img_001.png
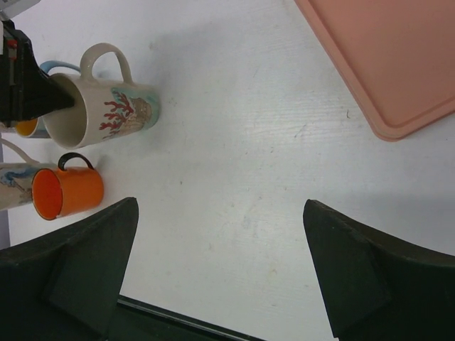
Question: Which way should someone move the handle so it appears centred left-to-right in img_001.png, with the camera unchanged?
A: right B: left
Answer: A: right

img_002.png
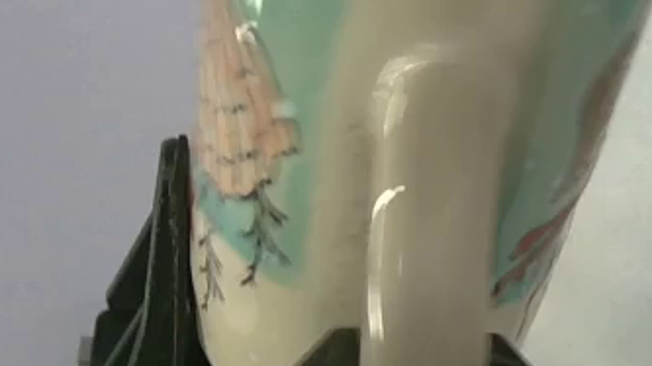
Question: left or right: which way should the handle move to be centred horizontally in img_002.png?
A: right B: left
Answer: B: left

